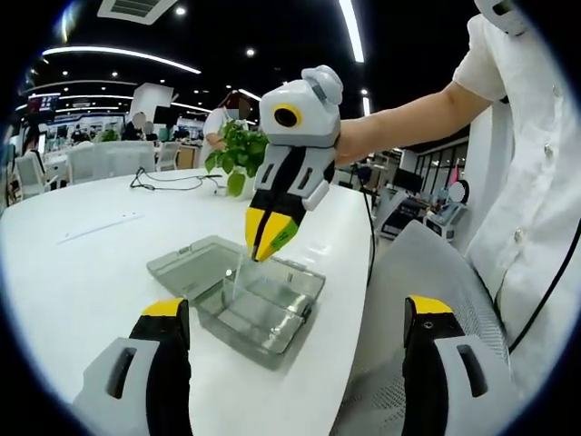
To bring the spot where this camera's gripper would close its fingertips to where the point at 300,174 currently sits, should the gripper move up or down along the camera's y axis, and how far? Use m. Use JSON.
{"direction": "up", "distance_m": 0.100}

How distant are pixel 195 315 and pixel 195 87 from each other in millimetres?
5961

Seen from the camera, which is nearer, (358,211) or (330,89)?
(330,89)

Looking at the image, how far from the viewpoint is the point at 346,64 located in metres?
2.641

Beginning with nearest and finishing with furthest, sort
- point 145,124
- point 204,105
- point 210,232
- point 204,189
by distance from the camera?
1. point 210,232
2. point 204,189
3. point 145,124
4. point 204,105

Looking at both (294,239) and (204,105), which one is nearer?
(294,239)

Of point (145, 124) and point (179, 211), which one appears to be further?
point (145, 124)

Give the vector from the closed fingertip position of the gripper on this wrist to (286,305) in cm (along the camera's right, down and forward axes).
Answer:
(-1.6, 7.5, 15.2)

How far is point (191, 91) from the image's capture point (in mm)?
4069

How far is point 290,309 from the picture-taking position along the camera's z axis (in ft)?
0.857

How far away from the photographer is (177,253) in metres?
0.274

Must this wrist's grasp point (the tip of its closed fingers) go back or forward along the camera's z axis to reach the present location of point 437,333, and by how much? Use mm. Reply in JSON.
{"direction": "back", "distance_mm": 59}

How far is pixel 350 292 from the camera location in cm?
32.9

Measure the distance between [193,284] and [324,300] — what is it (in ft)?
0.678

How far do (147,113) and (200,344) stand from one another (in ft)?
18.788

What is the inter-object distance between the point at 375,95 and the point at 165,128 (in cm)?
447.5

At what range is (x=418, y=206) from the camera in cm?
222.0

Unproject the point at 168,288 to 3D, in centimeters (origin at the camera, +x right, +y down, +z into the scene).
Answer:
(-16.6, 9.4, 19.8)

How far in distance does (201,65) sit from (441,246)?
5.123m

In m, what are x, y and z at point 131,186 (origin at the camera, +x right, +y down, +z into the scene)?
(-0.681, -0.127, 0.573)

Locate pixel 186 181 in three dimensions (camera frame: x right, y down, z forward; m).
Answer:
(-0.541, -0.180, 0.838)

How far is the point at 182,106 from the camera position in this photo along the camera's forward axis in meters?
4.237

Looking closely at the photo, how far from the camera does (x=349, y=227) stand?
2.249 feet

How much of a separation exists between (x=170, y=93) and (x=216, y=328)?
6.127 m

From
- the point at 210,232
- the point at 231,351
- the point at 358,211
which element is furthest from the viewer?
the point at 358,211

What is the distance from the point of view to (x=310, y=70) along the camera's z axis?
15.3 cm

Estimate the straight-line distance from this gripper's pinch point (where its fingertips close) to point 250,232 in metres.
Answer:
0.087
